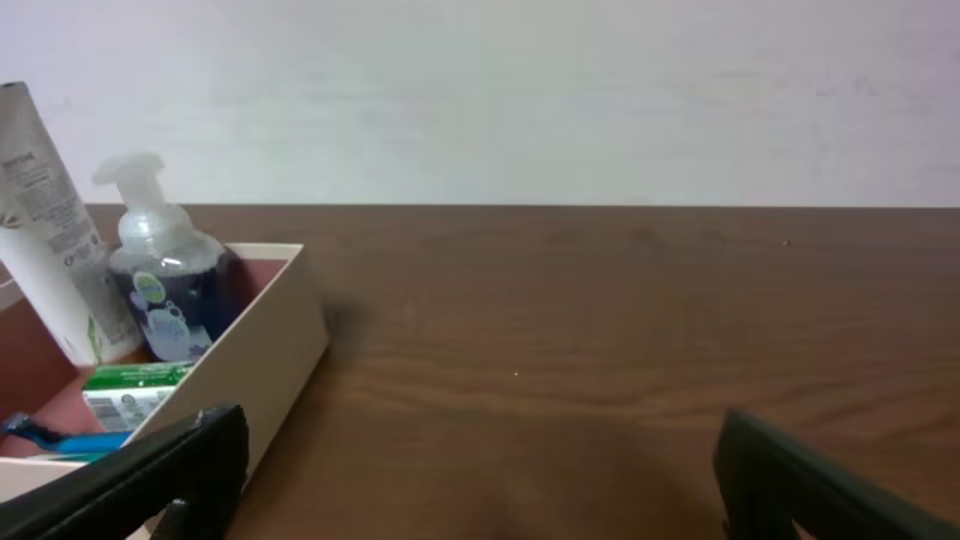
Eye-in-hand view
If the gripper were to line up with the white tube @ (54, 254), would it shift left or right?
left

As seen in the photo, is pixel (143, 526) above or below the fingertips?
below

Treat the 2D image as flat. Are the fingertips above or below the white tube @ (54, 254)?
below

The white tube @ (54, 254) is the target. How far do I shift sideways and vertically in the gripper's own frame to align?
269 millimetres to the left, then 48 millimetres down

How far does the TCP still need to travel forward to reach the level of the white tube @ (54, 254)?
208 millimetres

